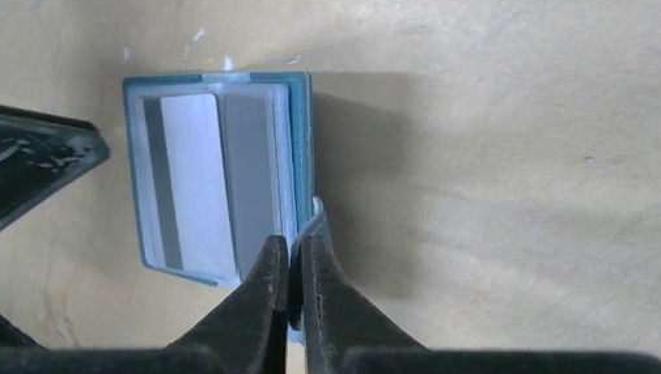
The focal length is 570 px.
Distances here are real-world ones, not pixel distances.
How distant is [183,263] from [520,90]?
16.8 cm

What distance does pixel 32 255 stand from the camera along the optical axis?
38.7 cm

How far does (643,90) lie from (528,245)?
6.0 centimetres

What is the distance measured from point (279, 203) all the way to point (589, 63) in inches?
4.57

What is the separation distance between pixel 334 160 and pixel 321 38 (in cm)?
4.8

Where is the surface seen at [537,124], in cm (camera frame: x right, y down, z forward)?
(6.6, -2.0, 18.6)

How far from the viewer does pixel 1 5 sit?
0.34 meters

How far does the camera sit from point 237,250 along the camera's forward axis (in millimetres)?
241

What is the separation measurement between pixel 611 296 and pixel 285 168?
11.8 cm

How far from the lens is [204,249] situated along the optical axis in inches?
10.00

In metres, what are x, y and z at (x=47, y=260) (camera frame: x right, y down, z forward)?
(-0.193, 0.050, 0.376)

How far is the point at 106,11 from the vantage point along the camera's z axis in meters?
0.29

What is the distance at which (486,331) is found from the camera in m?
0.21

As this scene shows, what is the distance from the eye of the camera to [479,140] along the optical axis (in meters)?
0.20

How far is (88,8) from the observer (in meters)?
0.30

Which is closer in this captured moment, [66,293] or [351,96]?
[351,96]

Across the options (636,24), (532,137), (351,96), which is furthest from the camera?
(351,96)

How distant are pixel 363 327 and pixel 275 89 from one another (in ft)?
0.44

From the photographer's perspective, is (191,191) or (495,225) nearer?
(495,225)

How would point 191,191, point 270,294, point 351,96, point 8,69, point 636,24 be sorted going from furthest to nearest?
1. point 8,69
2. point 191,191
3. point 351,96
4. point 636,24
5. point 270,294

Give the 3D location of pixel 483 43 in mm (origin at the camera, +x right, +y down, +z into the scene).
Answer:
(50, -47, 191)

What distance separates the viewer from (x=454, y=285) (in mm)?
214

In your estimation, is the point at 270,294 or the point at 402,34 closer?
the point at 270,294
